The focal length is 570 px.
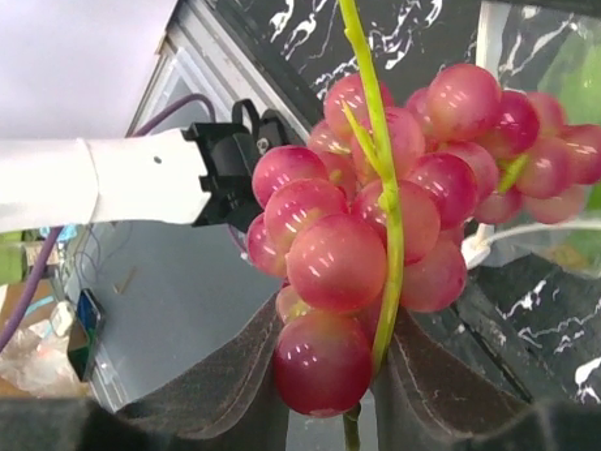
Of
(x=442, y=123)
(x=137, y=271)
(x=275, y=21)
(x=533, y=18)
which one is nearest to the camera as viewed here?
(x=442, y=123)

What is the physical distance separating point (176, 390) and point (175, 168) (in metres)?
0.372

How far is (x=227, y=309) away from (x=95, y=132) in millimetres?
333

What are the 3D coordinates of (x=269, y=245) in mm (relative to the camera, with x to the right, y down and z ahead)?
(-7, 4, 126)

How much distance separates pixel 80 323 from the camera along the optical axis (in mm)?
914

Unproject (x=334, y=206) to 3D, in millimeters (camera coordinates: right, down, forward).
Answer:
(7, -4, 117)

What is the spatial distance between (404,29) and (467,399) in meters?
0.471

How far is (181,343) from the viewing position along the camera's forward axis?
29.17 inches

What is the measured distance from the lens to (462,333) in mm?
461

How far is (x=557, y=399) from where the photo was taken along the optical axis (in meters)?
0.405

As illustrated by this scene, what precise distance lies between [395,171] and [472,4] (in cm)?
38.4

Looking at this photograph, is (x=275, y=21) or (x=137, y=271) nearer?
(x=275, y=21)

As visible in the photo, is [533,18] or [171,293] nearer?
[533,18]

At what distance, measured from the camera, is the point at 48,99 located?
73.6 cm

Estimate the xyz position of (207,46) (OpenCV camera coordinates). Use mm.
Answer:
(-112, -219, 702)

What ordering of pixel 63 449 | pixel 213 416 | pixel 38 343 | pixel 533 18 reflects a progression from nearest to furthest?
pixel 63 449, pixel 213 416, pixel 533 18, pixel 38 343

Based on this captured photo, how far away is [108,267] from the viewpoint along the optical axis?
87.1 centimetres

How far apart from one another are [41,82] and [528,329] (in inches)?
24.71

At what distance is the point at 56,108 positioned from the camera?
753 mm

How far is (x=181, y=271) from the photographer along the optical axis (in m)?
0.739

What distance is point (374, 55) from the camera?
20.51 inches

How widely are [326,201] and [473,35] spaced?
38.9 centimetres

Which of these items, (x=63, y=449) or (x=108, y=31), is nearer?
(x=63, y=449)
